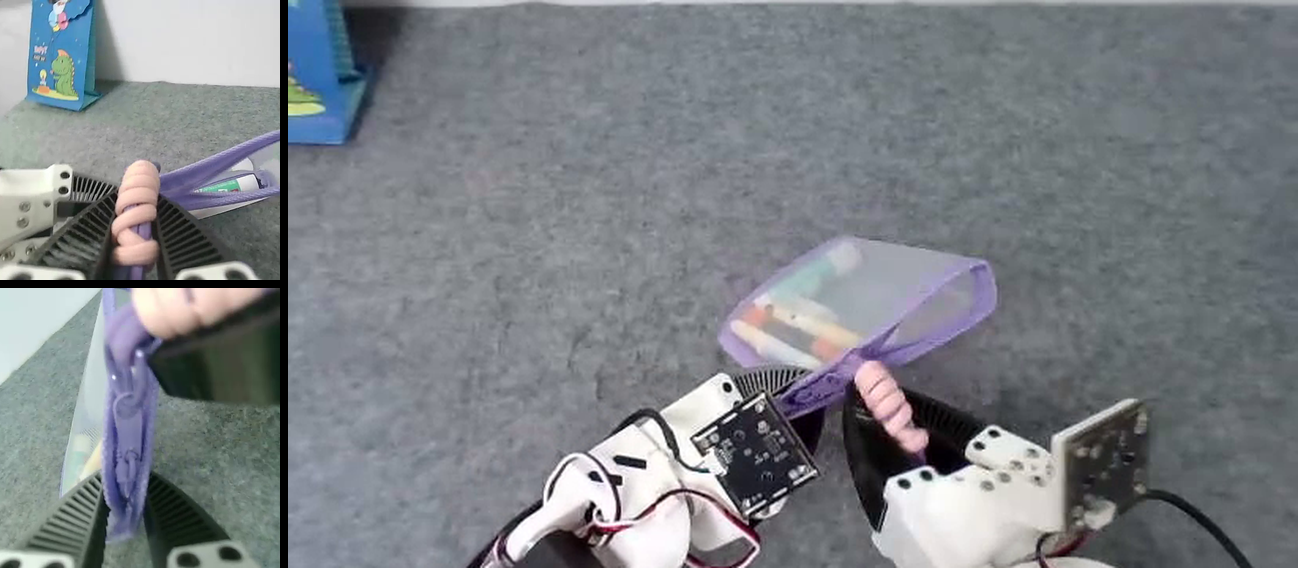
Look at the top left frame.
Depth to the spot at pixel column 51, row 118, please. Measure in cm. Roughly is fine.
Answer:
That's 62 cm.
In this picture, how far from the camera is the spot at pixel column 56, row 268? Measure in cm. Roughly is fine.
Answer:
The camera is 7 cm from the spot at pixel column 56, row 268.
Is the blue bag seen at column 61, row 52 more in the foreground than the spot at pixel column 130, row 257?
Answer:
no
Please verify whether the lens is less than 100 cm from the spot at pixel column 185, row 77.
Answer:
yes
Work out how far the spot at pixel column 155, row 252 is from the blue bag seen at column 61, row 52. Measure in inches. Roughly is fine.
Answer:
approx 24 in
